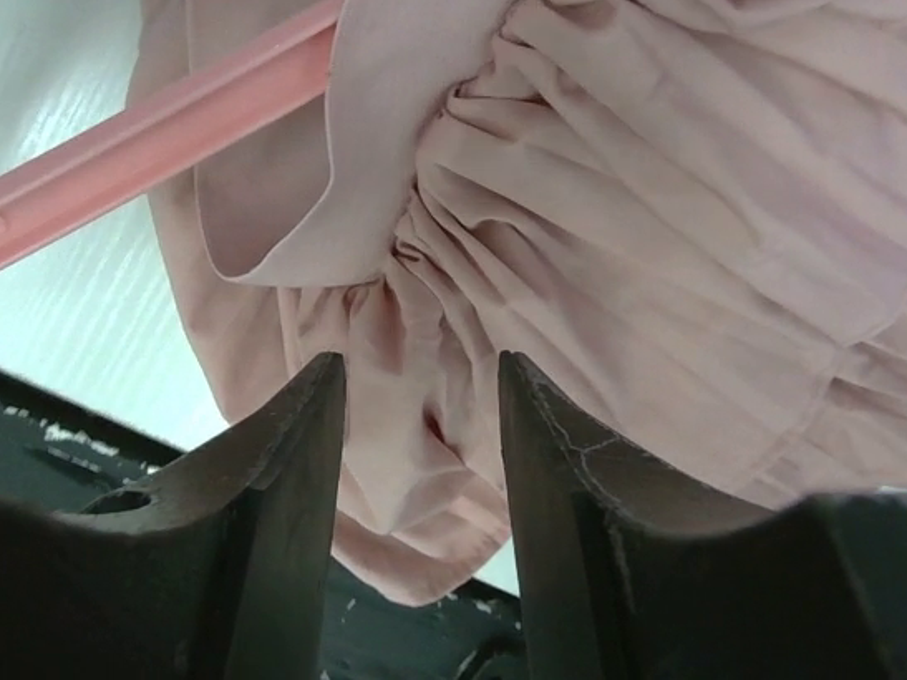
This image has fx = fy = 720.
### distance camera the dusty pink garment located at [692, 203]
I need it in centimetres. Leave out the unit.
18.9

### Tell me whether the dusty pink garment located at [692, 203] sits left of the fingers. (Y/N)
N

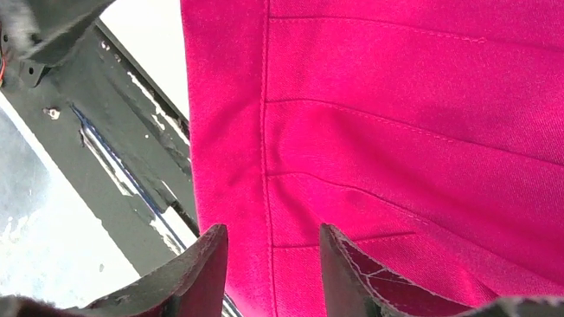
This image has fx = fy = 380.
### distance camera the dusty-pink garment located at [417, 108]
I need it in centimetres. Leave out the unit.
16.5

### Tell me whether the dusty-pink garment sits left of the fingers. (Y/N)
N

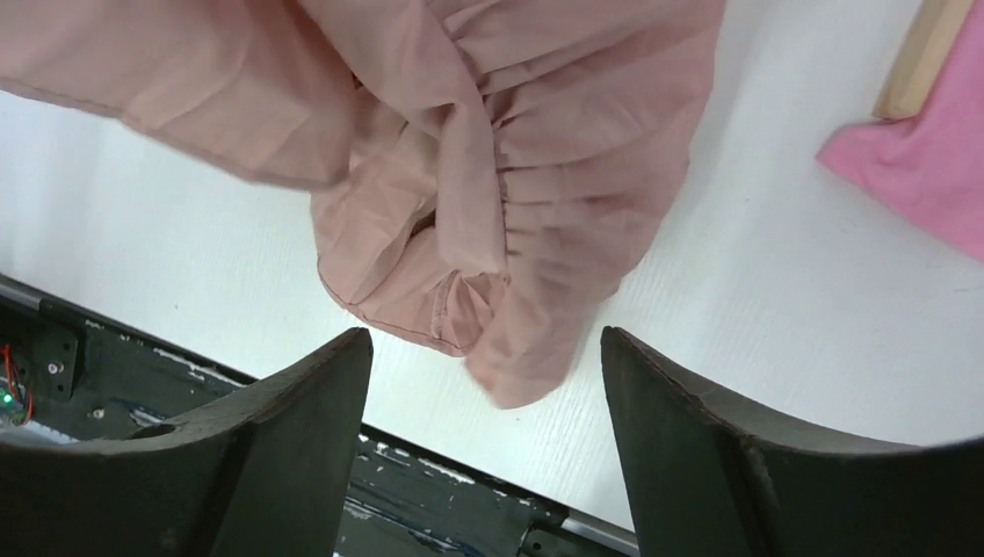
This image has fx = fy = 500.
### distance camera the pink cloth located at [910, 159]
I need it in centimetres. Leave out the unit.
29.1

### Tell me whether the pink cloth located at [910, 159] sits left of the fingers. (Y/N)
N

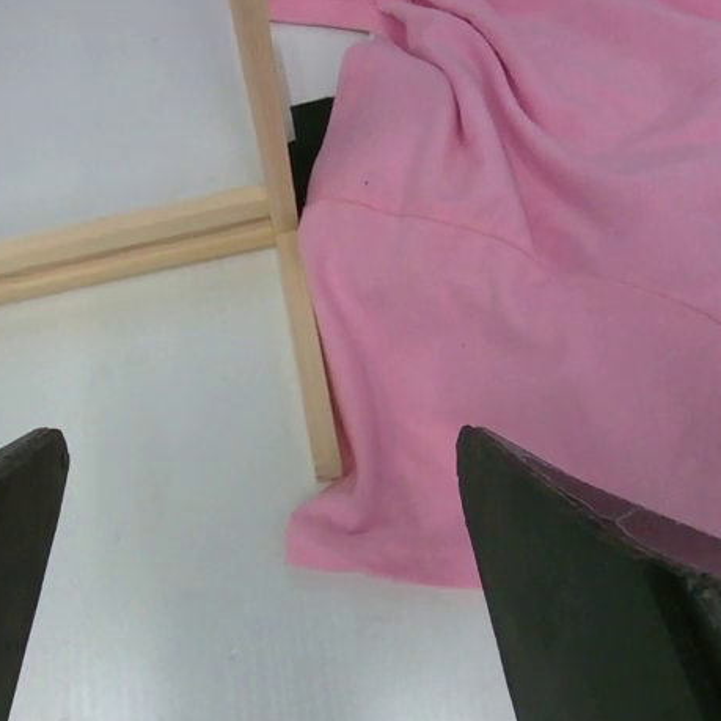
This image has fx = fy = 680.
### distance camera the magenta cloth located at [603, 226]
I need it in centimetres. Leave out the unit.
26.5

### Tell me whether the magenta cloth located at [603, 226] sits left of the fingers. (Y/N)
N

